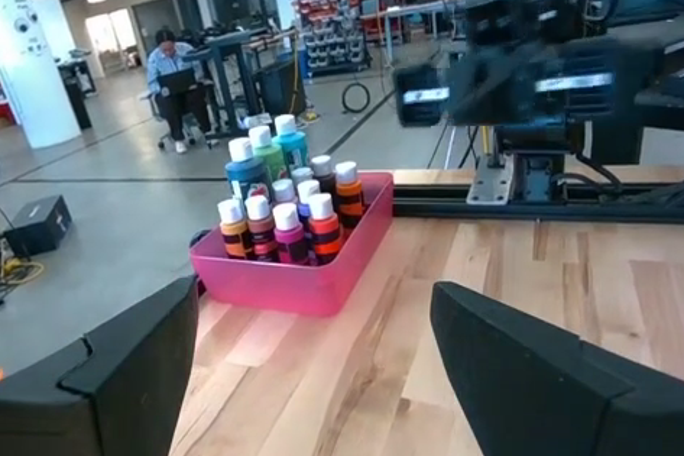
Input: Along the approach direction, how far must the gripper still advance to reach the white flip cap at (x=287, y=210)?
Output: 0.406 metres more.
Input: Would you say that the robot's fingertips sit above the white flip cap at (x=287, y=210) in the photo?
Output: No.
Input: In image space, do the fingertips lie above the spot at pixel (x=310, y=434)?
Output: Yes.
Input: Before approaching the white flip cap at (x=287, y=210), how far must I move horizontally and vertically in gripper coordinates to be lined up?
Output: Shift 0.004 metres to the right and 0.119 metres down.
